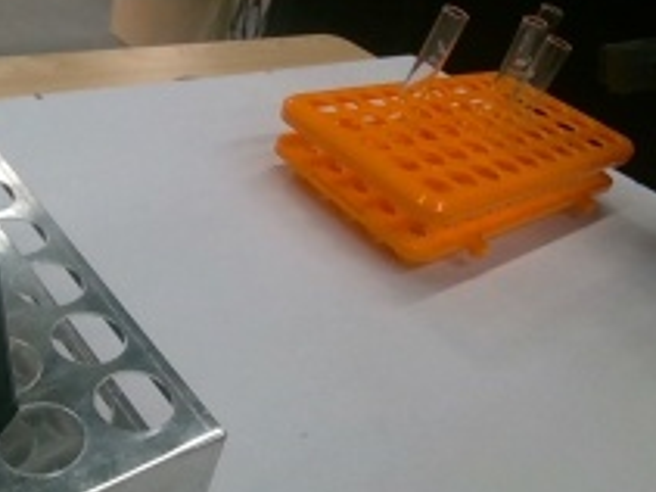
How far is the point at x=443, y=297 from where the picture was taken? Reply in plain English.
=> About 36.4 centimeters.
How far from the point at x=97, y=157 is the point at x=101, y=381? Reply in plain English.
=> The distance is about 24.6 centimeters.
Please estimate how far the point at x=240, y=51 lies from the point at x=558, y=384. Reply in plain English.
=> About 43.4 centimeters, straight-line.
